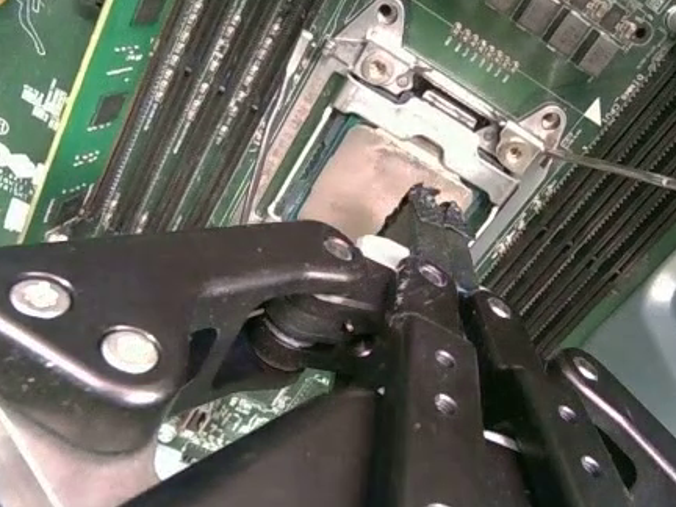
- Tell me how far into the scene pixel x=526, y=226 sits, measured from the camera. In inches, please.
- roughly 7.7 inches
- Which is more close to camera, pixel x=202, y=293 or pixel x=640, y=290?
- pixel x=202, y=293
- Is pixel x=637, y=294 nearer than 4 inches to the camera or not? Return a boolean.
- false
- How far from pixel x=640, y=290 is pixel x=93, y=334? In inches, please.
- roughly 7.3 inches
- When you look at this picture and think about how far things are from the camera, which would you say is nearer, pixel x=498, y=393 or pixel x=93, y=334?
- pixel x=93, y=334
